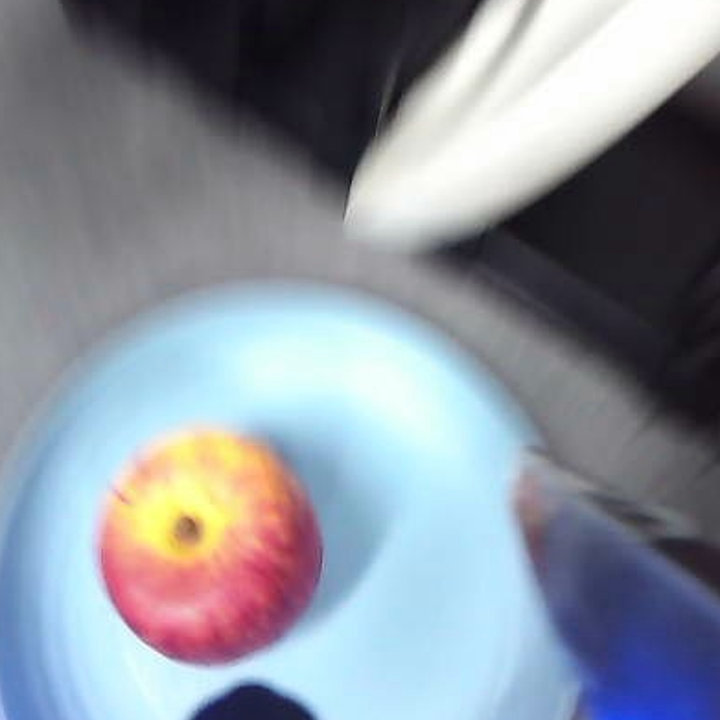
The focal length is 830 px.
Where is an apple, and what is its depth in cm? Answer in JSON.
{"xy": [210, 544], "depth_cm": 24.0}
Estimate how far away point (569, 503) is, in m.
0.11
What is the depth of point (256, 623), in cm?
23.4
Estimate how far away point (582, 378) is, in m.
0.32
